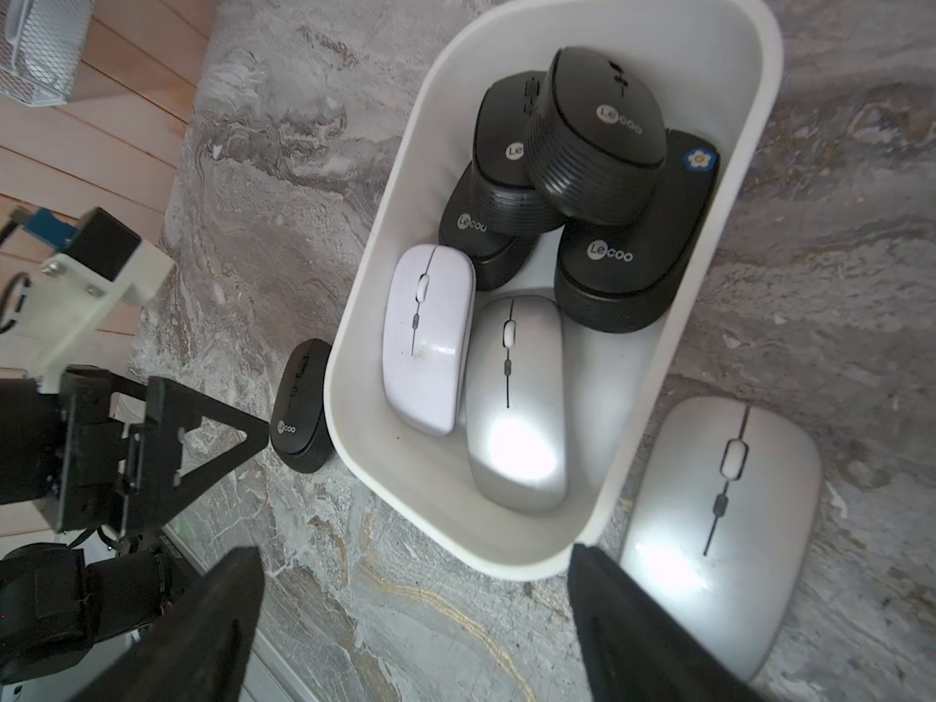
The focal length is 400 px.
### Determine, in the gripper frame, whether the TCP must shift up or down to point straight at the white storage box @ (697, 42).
In the gripper's frame, the vertical direction toward the white storage box @ (697, 42) is up.

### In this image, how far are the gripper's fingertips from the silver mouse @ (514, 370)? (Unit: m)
Roughly 0.140 m.

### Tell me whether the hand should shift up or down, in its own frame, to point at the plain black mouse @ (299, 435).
To aim directly at the plain black mouse @ (299, 435), the end effector must shift, in its own frame, down.

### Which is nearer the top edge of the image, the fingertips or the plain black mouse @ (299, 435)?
The plain black mouse @ (299, 435) is closer to the top edge than the fingertips.

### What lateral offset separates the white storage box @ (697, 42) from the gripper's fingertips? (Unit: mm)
Roughly 118 mm to the right for the white storage box @ (697, 42).

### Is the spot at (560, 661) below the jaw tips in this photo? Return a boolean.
True.

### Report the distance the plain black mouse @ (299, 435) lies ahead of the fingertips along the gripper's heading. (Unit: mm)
175 mm or so.

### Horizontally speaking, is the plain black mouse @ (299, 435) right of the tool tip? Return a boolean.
false

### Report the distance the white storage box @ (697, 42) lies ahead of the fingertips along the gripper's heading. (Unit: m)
That'd be 0.143 m.

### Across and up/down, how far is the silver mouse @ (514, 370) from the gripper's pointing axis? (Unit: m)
The in-plane displacement from the gripper axis to the silver mouse @ (514, 370) amounts to 0.051 m to the right and 0.024 m down.

